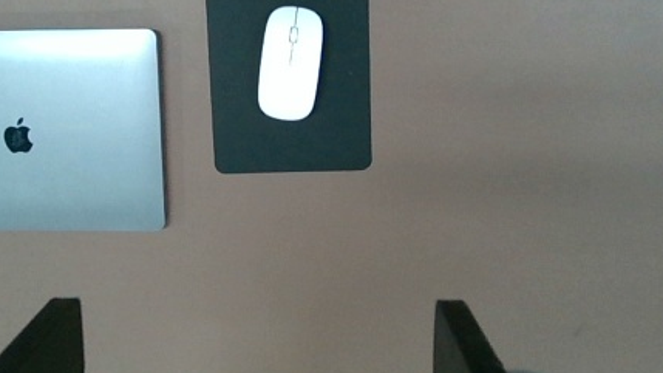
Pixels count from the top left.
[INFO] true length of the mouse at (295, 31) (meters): 0.11
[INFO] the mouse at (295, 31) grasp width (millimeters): 60
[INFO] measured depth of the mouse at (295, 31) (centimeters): 59
